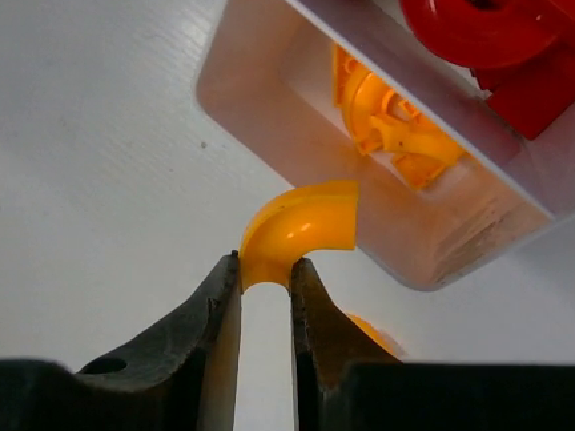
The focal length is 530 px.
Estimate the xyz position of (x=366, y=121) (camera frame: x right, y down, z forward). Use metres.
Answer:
(0.029, -0.035, 0.194)

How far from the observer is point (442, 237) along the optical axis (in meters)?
0.174

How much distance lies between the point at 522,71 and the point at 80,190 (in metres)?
0.218

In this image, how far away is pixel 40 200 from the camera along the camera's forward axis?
0.286m

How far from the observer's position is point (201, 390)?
0.076 m

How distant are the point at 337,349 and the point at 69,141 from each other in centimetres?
22.5

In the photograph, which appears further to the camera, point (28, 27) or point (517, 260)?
point (28, 27)

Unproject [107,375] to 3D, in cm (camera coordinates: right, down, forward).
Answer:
(-2.4, 2.1, 7.0)

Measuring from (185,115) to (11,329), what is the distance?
203mm

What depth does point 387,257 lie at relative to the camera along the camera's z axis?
16.1cm

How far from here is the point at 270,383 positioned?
284 millimetres

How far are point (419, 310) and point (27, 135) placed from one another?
217 millimetres

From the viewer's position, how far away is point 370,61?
118mm

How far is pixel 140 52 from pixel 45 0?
53 mm

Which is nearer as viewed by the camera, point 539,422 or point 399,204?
point 539,422

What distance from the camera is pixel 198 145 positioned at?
243 millimetres

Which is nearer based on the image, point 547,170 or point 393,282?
point 547,170

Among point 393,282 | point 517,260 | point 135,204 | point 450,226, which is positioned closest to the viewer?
point 450,226

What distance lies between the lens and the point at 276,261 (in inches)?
5.52

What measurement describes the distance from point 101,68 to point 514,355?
230 millimetres

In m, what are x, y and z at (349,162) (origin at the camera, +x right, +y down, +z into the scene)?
(0.023, -0.020, 0.195)

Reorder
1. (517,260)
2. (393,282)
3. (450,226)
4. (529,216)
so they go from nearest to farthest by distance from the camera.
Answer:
(529,216) < (450,226) < (517,260) < (393,282)

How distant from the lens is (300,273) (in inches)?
4.98
